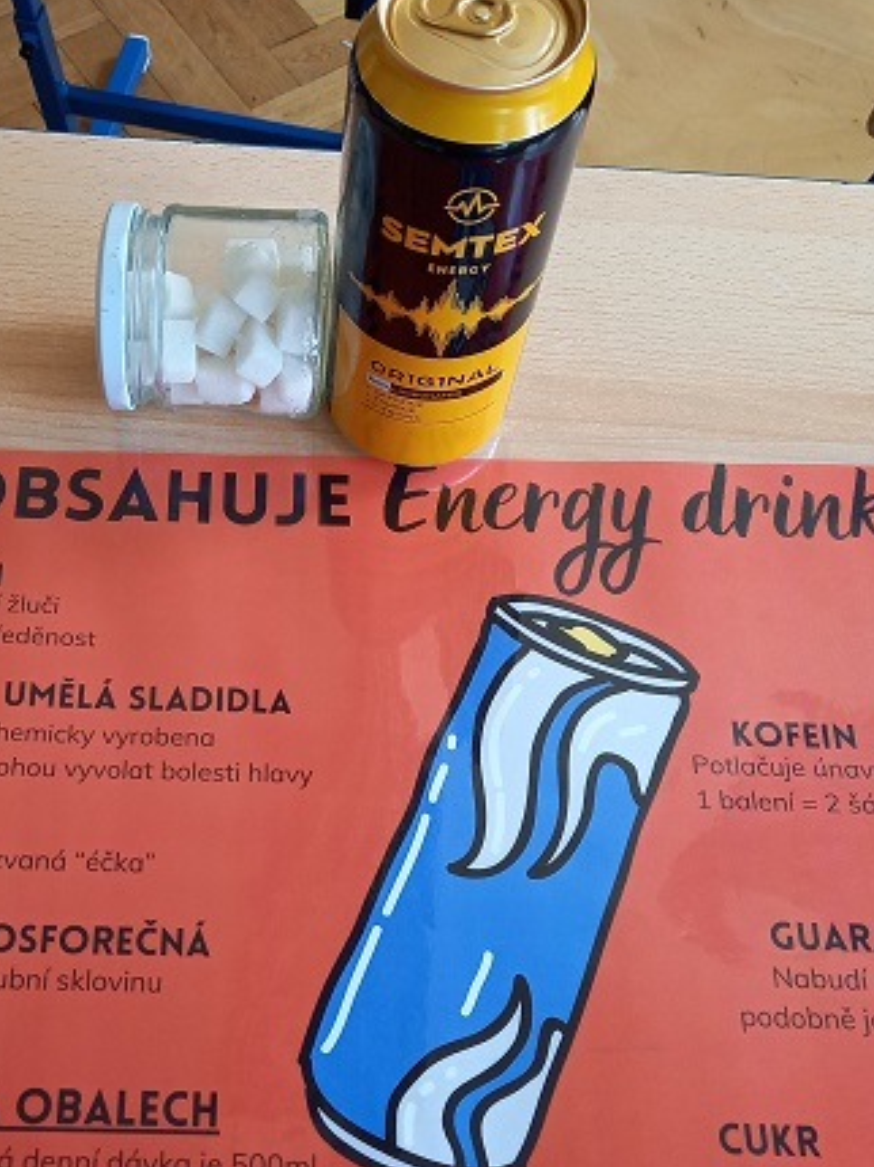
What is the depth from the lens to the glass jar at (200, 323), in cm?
47.9
